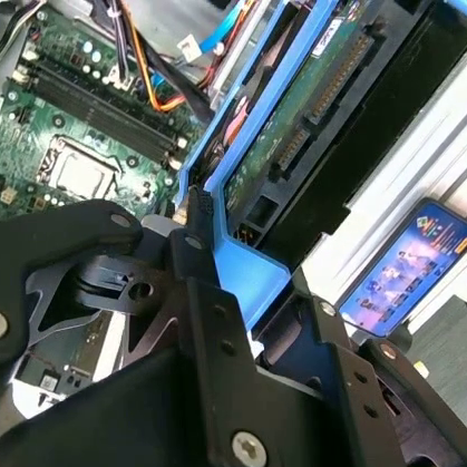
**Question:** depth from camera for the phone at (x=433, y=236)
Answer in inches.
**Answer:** 18 in

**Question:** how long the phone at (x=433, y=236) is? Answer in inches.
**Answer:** 6 in

